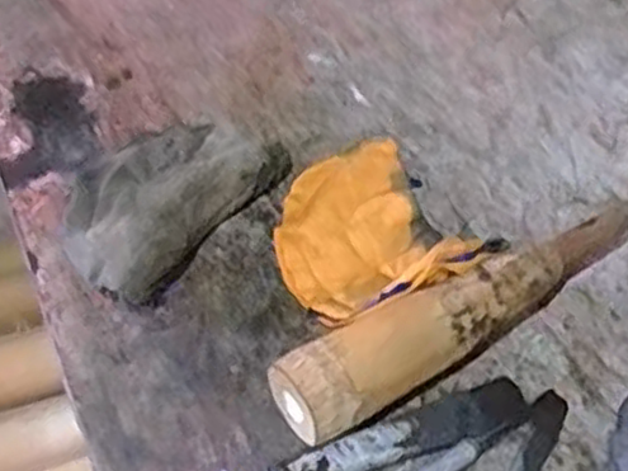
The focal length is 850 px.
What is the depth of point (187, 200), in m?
0.563
